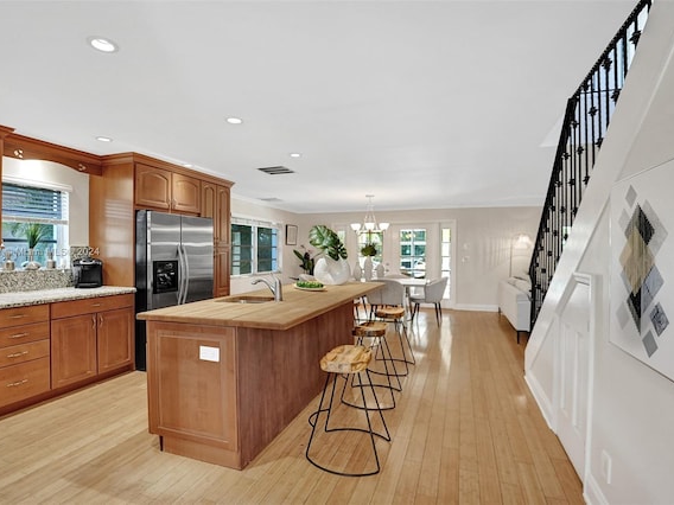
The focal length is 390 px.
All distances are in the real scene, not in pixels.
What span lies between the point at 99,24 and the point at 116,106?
1.10 meters

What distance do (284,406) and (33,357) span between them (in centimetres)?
217

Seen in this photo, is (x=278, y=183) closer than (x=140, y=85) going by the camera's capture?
No

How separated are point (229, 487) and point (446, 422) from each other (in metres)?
1.65

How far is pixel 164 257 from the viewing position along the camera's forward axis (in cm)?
429

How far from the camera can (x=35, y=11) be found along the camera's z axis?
5.67 ft

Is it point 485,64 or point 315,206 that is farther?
point 315,206

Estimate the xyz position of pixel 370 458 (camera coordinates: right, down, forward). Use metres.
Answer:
(0.21, 1.29, 2.44)

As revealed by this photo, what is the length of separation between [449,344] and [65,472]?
4543mm

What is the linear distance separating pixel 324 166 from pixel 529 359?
307 cm

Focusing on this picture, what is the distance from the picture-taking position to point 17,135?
3.41 meters

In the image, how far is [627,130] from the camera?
171 cm

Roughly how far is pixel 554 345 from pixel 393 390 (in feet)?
4.74

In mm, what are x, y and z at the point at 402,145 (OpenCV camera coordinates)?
(650, -1064, 3873)

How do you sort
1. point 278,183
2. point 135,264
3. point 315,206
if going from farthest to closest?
point 315,206 → point 278,183 → point 135,264

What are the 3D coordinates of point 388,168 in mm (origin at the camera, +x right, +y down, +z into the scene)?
(649, -1057, 4936)

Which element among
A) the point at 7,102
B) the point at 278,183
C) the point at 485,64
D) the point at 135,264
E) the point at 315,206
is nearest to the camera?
the point at 485,64

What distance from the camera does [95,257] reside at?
4.32 meters

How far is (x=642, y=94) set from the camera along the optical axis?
5.12 feet

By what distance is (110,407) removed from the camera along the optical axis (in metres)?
3.19

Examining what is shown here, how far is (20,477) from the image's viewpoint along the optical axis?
2187mm

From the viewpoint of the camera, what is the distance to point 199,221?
482 cm
